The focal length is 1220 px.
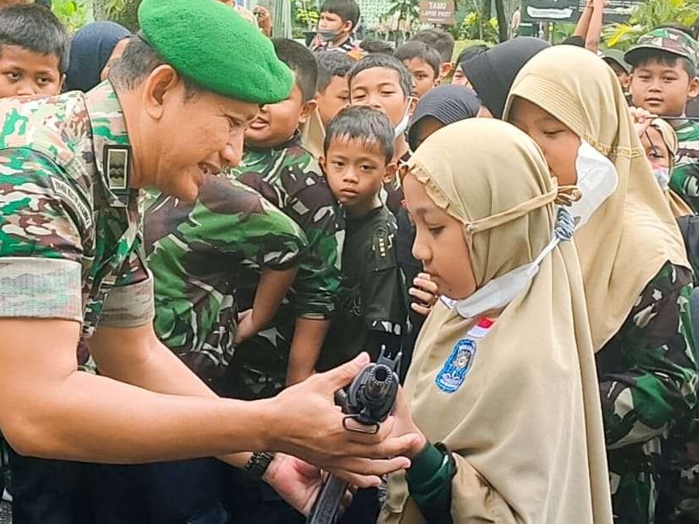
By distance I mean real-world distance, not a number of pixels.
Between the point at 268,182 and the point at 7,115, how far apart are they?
1.70 metres

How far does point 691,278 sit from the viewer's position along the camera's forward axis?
300cm

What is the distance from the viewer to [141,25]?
213 cm

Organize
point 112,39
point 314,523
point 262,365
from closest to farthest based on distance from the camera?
1. point 314,523
2. point 262,365
3. point 112,39

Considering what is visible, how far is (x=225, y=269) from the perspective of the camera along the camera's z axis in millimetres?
3535

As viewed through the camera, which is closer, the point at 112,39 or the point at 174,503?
the point at 174,503

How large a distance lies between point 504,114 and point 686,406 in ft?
3.10

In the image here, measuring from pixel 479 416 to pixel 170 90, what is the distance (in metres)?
0.97

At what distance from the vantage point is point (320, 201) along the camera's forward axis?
148 inches

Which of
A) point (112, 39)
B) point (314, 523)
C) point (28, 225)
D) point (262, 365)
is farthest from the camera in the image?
point (112, 39)

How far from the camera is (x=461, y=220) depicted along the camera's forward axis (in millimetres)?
2658

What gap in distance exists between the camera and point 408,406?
2.58 metres

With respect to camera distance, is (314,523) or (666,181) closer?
(314,523)

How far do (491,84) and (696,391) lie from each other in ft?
6.47

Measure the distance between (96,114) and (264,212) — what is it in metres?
1.36

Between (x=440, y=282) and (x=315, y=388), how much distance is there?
680mm

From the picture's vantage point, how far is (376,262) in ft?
13.0

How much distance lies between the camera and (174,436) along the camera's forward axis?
2.01m

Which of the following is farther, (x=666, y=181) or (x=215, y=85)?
(x=666, y=181)

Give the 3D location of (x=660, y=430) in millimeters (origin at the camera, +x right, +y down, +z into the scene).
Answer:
(745, 404, 2918)

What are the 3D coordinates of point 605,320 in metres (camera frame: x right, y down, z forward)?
(0.61, 0.14, 2.92)

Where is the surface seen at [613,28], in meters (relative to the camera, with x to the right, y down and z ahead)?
(3.76, -3.32, 17.21)

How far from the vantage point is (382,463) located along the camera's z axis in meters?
2.26
